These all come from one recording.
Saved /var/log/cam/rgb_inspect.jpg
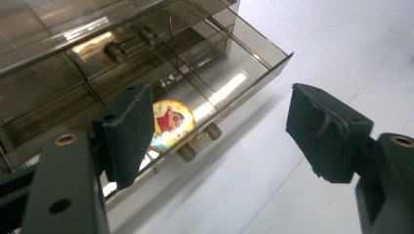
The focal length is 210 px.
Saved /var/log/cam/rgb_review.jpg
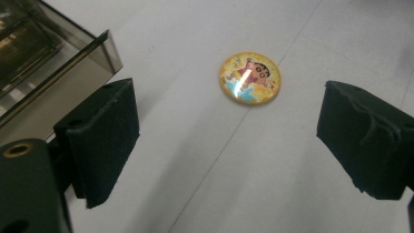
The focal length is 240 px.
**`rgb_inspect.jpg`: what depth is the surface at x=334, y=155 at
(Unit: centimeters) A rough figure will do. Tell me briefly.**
Close to 8 centimeters.

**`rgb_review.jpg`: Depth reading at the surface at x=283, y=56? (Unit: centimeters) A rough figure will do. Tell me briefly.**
Roughly 19 centimeters from the viewpoint.

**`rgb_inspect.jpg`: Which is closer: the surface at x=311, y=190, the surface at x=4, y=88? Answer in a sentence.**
The surface at x=4, y=88 is the nearer one.

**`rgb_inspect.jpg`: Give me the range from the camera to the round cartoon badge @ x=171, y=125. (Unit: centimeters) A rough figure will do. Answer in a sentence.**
It's about 17 centimeters away.

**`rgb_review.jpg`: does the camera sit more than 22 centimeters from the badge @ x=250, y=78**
Nope.

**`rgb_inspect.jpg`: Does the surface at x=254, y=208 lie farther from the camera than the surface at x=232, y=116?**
Nope.

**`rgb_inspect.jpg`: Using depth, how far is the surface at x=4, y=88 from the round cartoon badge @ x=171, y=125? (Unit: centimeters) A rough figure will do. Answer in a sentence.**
I'd say 10 centimeters.

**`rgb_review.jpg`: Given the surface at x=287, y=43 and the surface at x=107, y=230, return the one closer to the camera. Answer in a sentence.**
Pretty sure it's the surface at x=107, y=230.

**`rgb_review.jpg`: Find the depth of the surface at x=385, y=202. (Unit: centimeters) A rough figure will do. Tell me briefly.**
About 14 centimeters from the camera.

